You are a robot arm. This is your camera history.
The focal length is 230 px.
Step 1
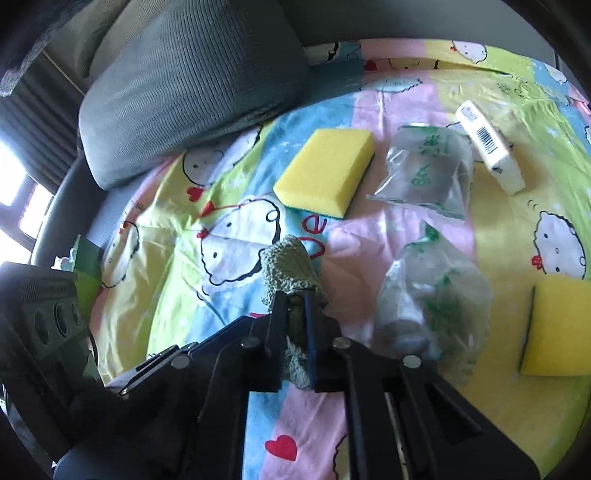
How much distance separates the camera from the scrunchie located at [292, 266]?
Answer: 15.2 cm
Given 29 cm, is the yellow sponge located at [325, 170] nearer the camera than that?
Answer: yes
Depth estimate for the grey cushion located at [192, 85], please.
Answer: 26.4 cm
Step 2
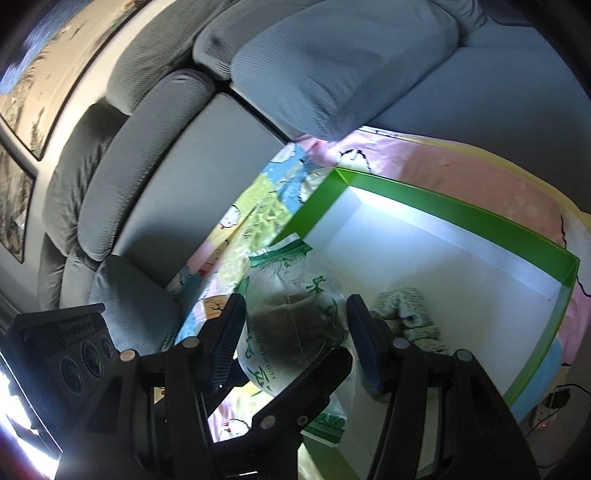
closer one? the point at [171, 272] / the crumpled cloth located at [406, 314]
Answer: the crumpled cloth located at [406, 314]
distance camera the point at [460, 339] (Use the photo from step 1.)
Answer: 8.0 cm
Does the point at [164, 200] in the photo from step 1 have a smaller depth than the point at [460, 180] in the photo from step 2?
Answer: no
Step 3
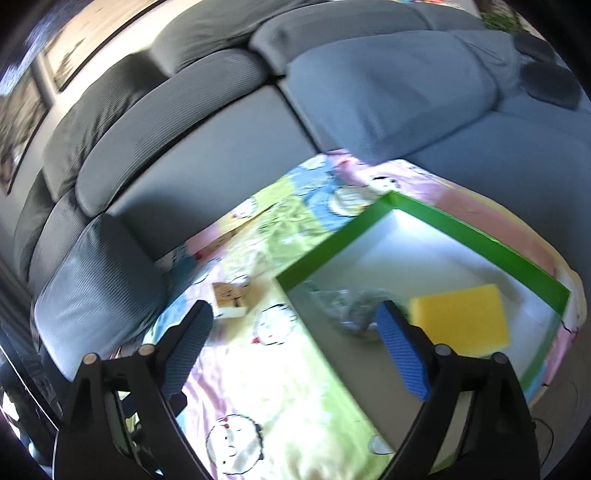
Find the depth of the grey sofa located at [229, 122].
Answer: 58.2 cm
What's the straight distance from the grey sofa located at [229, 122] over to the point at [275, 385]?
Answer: 65.6 cm
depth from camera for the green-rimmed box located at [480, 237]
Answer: 18.6 cm
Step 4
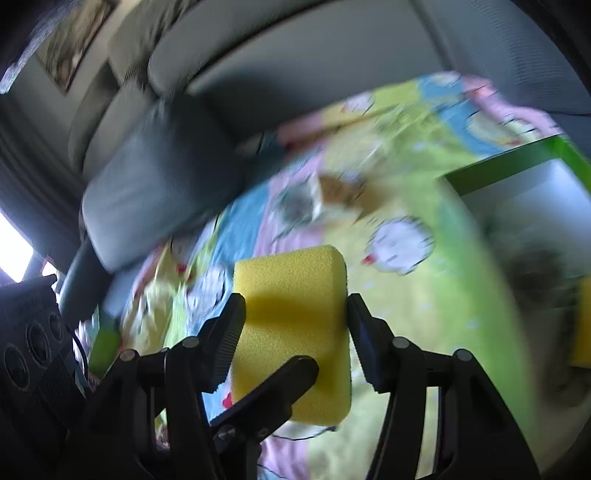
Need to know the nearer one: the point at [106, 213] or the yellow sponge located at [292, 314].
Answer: the yellow sponge located at [292, 314]
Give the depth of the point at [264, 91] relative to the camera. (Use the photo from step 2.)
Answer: 44.3 cm
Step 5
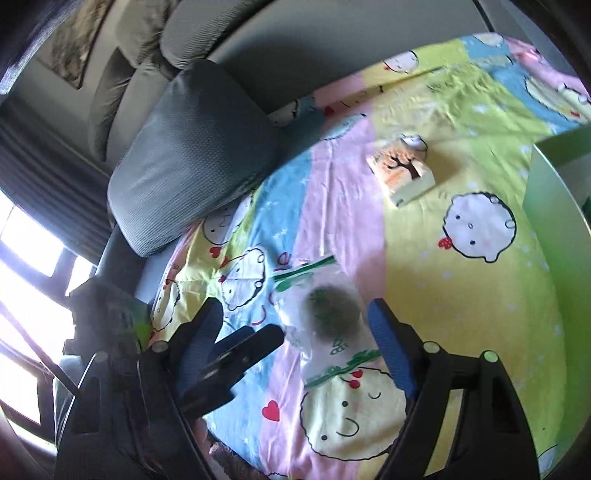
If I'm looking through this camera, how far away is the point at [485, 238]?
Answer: 14.5 cm
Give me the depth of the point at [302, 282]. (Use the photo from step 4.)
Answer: 11.6 cm
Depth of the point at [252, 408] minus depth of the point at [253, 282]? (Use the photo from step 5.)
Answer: -11.1 cm
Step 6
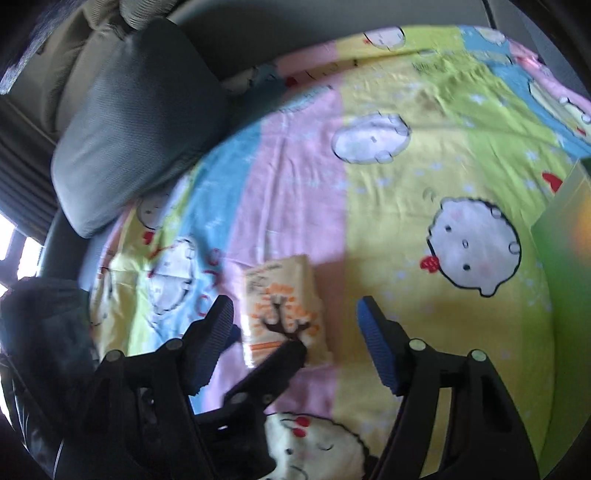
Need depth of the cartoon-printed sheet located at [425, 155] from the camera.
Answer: 16.6 cm
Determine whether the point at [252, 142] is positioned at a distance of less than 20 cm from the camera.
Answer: no
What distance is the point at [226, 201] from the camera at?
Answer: 27.3 cm
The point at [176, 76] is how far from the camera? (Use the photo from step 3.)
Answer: 47.0 cm
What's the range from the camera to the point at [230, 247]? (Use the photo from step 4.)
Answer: 42.3 cm
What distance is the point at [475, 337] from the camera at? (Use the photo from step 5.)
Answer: 11.9 cm
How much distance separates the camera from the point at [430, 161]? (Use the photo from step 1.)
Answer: 12.3 cm
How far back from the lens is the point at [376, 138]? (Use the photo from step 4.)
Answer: 38.6 cm
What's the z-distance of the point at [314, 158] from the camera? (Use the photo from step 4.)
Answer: 45.4 cm
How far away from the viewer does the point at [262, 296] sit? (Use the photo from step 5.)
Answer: 29.7 cm
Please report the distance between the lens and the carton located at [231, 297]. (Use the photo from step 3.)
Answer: 38.1 cm
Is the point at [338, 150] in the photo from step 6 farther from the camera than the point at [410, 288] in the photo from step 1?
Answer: yes
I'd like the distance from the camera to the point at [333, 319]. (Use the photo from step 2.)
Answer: 11.0 cm
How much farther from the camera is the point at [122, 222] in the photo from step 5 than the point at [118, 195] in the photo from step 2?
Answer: 11.3 cm
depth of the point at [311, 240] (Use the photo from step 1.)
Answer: 19.5 cm
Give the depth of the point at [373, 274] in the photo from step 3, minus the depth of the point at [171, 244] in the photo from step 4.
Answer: -24.2 cm
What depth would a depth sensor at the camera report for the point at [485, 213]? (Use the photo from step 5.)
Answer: 15.2 cm
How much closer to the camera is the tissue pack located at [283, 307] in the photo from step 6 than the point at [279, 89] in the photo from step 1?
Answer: 15.6 cm
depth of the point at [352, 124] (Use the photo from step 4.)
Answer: 48.3 cm
